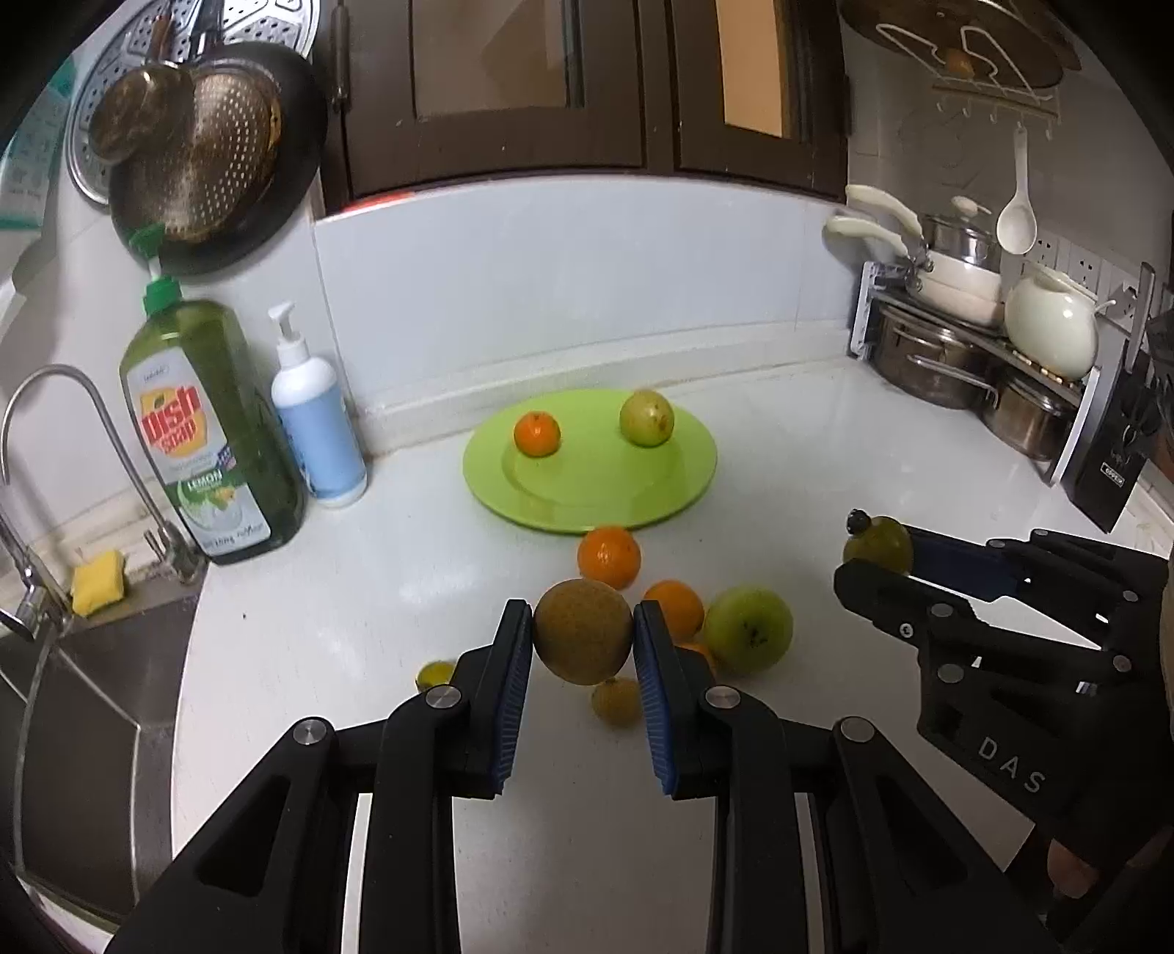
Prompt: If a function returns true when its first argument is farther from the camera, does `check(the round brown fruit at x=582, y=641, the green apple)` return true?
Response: no

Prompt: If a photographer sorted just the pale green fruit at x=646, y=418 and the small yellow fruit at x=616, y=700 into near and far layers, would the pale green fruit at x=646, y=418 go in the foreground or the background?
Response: the background

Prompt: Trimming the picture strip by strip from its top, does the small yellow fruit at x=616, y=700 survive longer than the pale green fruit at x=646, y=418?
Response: yes

